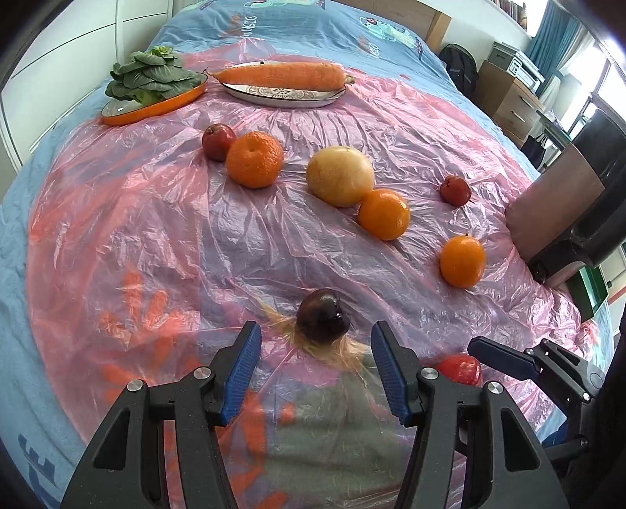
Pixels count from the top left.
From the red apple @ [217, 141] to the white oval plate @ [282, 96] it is 14.9 centimeters.
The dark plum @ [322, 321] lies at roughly 12.0 centimeters from the camera.
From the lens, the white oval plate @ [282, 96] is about 25.2 centimeters away.
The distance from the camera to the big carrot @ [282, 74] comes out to 24.6 centimeters.
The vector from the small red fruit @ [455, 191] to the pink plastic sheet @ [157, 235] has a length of 25.4 centimeters.
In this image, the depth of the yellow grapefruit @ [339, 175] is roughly 16.0 centimeters.
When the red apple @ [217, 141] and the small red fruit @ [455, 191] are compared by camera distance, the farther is the small red fruit.
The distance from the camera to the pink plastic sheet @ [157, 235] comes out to 12.3 centimeters.
